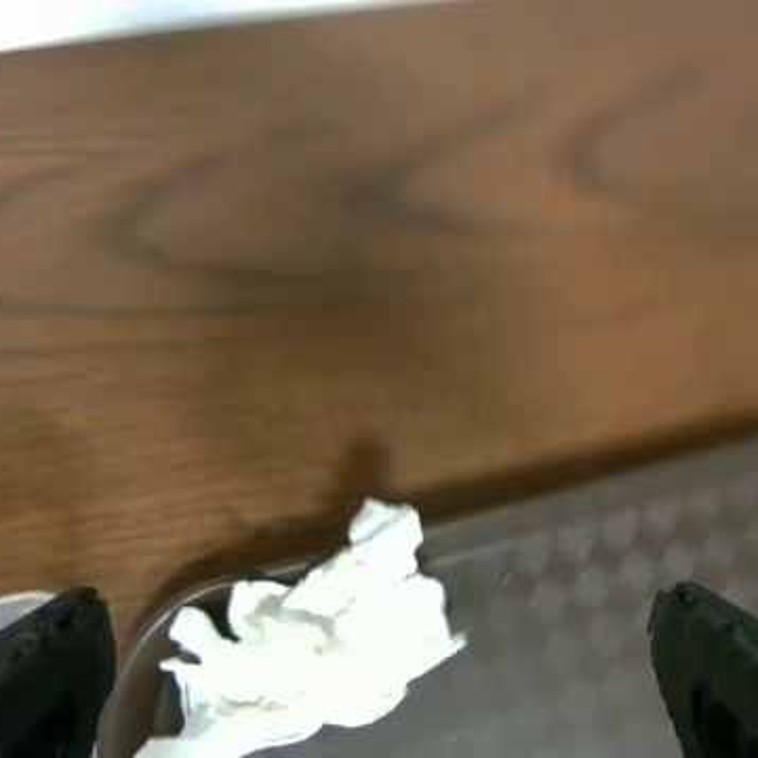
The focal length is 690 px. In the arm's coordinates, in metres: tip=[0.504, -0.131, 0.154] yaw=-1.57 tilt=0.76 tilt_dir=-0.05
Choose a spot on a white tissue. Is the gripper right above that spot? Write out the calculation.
White tissue: at (342, 634)
Where the gripper would land: (350, 607)
Error right in the image ≈ -0.002 m
Error up in the image ≈ -0.009 m
Image right, in the arm's axes = (cos(yaw), sin(yaw)) = (cos(-1.57), sin(-1.57)) = (0.001, -1.000)
Image up, in the arm's axes = (-sin(yaw), cos(yaw)) = (1.000, 0.001)
Move = error right × image right + error up × image up = -0.002 × (0.001, -1.000) + (-0.009) × (1.000, 0.001) = (-0.009, 0.002) m
New position = tip + move = (0.504, -0.131) + (-0.009, 0.002) = (0.495, -0.129) m
Length of the move = √((-0.009)² + 0.002²) = 0.009 m
Lined up (within 0.02 m)? 0.009 < 0.02, so yes
